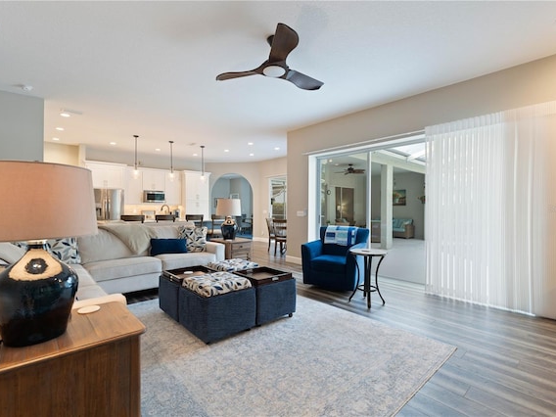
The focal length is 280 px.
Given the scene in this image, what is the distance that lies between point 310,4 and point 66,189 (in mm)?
2270

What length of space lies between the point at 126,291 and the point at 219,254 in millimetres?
1467

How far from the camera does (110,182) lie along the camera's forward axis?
25.6 ft

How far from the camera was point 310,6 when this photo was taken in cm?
232

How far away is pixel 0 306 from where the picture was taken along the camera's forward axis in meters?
1.06

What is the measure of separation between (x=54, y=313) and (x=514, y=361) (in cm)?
312

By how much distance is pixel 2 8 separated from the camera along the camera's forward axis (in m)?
2.29

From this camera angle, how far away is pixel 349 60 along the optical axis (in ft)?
10.4

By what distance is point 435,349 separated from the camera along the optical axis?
2442 millimetres

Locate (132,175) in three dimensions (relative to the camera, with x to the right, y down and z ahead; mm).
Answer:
(-4274, -962, 8184)

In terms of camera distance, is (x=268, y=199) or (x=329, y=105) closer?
(x=329, y=105)

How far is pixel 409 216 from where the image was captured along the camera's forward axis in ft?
18.7

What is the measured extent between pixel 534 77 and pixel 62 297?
4729mm

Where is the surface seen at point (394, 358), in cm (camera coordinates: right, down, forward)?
(93, 120, 230)

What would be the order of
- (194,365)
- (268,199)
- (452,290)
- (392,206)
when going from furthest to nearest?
(268,199) > (392,206) > (452,290) > (194,365)

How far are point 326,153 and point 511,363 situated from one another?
4.14 m

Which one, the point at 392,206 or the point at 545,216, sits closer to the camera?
the point at 545,216

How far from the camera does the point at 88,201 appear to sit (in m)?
1.20

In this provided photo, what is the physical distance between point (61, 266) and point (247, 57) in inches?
110

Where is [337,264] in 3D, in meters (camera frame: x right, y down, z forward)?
(0.83, 0.80, 4.02)

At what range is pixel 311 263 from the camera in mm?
4290

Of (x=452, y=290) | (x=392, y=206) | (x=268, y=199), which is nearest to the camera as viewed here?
(x=452, y=290)

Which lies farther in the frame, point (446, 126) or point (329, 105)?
point (329, 105)
